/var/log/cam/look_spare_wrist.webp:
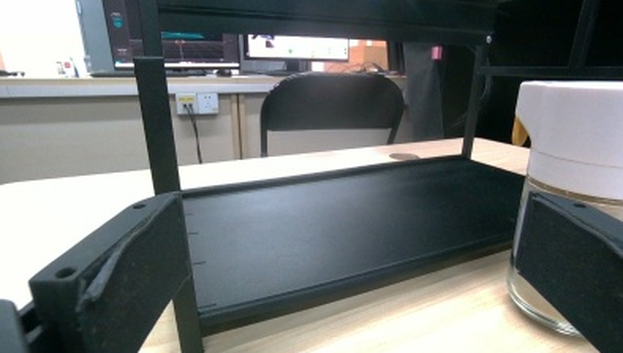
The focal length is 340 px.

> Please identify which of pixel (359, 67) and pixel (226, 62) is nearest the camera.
Pixel (226, 62).
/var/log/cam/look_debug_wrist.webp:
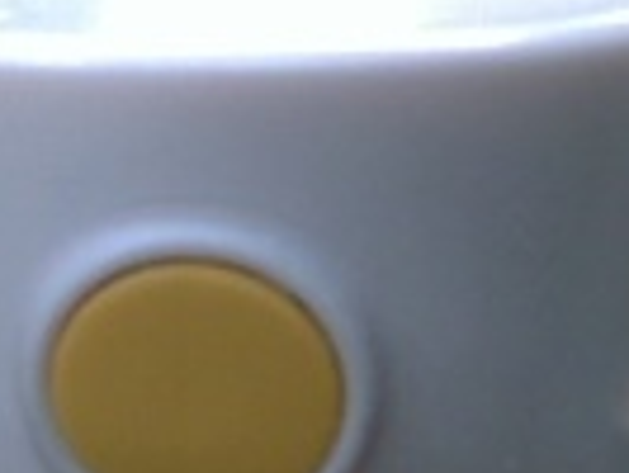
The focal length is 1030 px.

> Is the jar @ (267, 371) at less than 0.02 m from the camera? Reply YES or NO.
NO.
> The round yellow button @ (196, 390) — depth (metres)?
Approximately 0.05 m.
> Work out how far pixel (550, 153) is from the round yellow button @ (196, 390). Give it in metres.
Approximately 0.02 m.
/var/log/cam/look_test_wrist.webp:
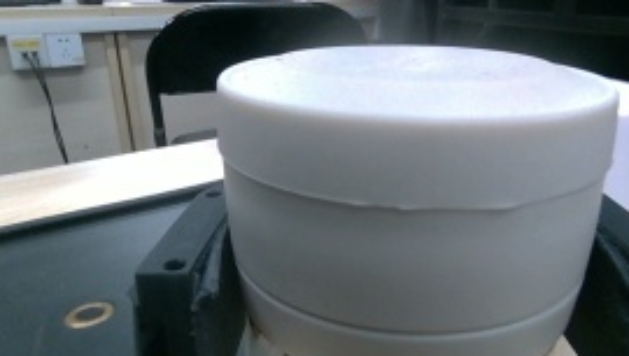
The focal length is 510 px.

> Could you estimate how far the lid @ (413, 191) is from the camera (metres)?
Approximately 0.06 m.
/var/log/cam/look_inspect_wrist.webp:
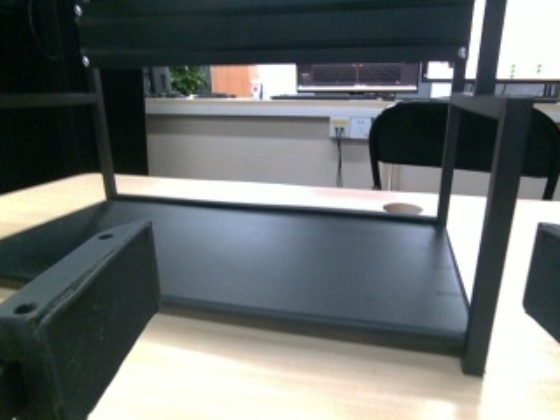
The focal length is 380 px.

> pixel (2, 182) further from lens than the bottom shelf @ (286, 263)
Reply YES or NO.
YES.
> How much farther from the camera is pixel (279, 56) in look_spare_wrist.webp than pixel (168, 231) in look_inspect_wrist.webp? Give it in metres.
1.59 m.
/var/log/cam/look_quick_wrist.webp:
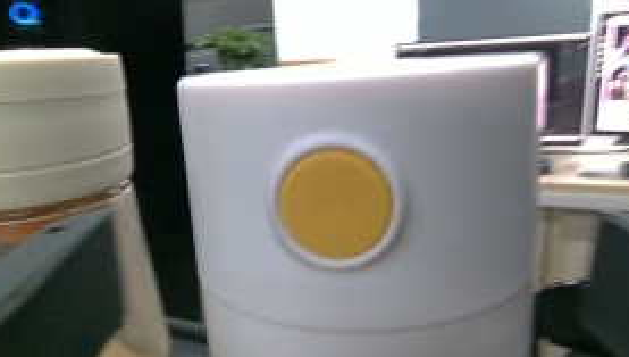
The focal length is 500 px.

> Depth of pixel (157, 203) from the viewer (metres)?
Approximately 1.56 m.
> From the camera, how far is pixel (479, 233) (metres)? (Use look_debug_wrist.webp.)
Approximately 0.05 m.
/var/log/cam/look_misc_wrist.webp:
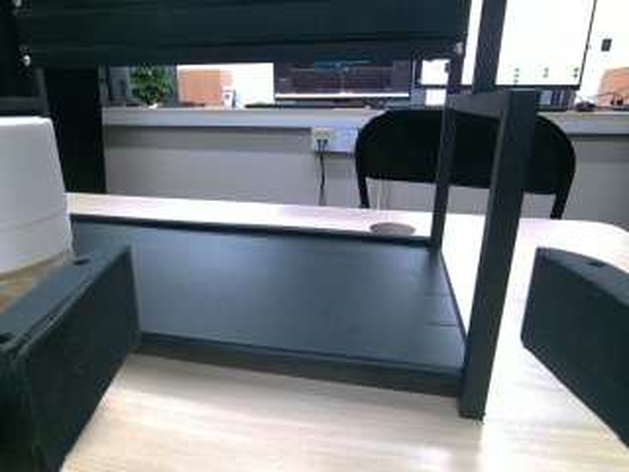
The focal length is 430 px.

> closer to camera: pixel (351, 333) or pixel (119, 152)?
Pixel (351, 333).
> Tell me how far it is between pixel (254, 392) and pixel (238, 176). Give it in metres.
Approximately 1.57 m.
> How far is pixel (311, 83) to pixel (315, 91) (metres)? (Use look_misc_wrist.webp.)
Approximately 0.04 m.
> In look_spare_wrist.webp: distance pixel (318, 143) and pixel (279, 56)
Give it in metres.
Approximately 0.57 m.
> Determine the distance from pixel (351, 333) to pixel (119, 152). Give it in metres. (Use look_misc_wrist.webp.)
Approximately 1.80 m.
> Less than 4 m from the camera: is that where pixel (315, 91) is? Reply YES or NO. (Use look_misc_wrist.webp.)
YES.
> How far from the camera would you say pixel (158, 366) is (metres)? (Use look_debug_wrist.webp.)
Approximately 0.05 m.
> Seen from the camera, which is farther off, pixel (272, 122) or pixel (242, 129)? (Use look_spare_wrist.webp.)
Pixel (242, 129).
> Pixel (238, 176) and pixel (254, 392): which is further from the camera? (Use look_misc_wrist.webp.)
Pixel (238, 176).
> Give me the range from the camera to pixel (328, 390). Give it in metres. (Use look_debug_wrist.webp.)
Approximately 0.05 m.
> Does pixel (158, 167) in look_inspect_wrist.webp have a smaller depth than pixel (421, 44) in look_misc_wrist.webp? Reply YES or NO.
NO.
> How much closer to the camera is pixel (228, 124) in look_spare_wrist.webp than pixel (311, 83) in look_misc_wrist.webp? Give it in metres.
0.35 m.
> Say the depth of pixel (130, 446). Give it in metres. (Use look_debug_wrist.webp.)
Approximately 0.05 m.
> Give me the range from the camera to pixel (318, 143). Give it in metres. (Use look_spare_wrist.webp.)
Approximately 1.80 m.
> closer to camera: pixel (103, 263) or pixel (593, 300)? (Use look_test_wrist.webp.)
Pixel (593, 300).
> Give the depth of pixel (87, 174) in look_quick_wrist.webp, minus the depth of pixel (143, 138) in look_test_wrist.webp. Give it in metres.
-1.46 m.
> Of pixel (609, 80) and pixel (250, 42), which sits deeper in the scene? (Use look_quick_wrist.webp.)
Pixel (250, 42).
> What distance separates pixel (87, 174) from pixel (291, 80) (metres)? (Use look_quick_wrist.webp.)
Approximately 0.09 m.
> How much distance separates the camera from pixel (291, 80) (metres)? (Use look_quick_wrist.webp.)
Approximately 0.07 m.
